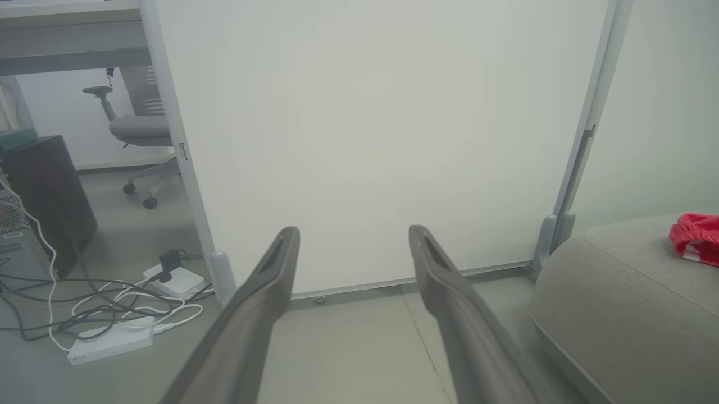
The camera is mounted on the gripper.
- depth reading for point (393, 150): 0.647 metres
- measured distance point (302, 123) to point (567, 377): 0.774 metres
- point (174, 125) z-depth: 0.533 metres
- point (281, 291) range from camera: 0.084 metres
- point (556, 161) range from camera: 0.758 metres
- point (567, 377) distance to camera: 0.556 metres
